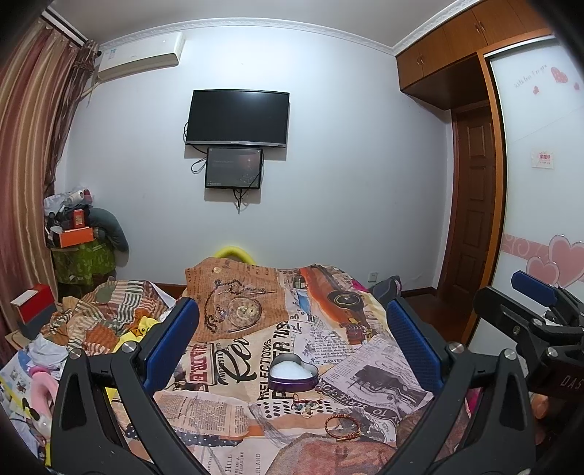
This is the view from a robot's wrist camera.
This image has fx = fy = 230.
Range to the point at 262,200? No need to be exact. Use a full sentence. The z-distance from the camera to the point at 262,200 is 161 centimeters.
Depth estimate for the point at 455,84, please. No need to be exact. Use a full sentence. The distance between the lens and the point at 455,84 is 116 centimeters.
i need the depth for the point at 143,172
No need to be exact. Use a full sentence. The camera is separated from the point at 143,172 by 139 centimeters.
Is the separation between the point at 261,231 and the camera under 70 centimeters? No.
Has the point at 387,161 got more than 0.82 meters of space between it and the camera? Yes.
